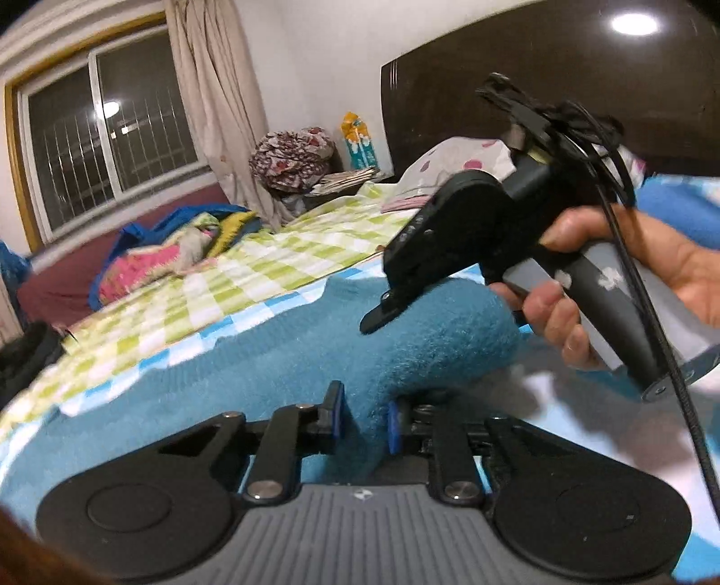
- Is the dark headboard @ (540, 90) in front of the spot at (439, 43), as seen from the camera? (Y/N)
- Y
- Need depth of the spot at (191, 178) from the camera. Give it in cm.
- approx. 180.0 cm
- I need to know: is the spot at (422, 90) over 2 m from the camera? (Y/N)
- N
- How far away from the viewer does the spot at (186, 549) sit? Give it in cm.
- approx. 4.0 cm
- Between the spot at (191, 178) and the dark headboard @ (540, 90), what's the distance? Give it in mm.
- approx. 1944 mm
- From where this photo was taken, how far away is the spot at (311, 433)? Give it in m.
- approx. 0.097 m
